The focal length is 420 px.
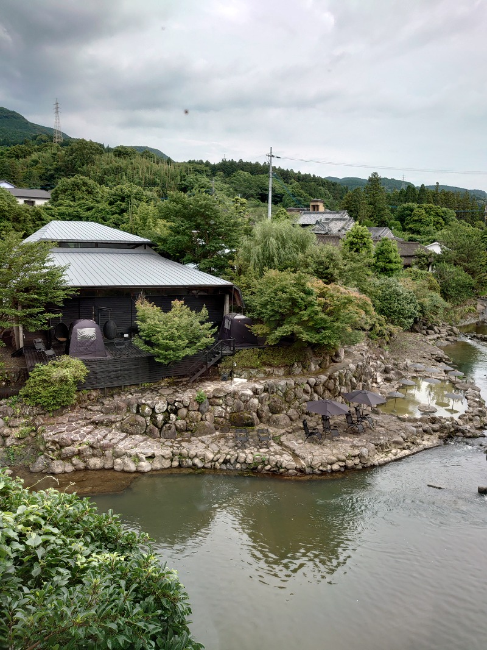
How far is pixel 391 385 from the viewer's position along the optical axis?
20875mm

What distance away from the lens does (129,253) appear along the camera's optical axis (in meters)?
22.6

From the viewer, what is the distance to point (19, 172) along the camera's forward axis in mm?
66812

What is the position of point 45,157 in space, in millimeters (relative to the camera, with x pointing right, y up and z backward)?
(-33134, 27942, -69750)

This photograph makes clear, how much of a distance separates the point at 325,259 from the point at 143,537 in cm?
1644

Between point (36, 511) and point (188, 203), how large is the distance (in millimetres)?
18699

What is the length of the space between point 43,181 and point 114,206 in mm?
32073

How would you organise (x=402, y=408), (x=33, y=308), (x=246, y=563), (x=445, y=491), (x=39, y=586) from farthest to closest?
(x=402, y=408), (x=33, y=308), (x=445, y=491), (x=246, y=563), (x=39, y=586)

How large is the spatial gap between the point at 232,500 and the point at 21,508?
27.0 feet

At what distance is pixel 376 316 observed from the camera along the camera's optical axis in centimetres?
2589

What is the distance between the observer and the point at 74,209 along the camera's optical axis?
41.9m

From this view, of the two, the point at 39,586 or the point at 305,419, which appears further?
the point at 305,419

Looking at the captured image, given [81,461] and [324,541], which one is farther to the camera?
[81,461]

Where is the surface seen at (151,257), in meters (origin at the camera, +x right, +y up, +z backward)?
(-4.98, 3.69, -22.66)

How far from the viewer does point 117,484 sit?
12.6 m

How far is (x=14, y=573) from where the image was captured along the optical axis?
472 centimetres

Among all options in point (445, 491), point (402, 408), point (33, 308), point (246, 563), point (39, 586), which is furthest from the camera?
point (402, 408)

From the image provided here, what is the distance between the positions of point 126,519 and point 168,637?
641 cm

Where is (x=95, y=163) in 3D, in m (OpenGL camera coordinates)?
(-21.93, 23.92, -61.97)

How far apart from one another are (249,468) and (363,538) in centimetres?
408

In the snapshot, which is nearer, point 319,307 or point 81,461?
point 81,461

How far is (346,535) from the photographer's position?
1093 cm

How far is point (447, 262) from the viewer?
42.9 m
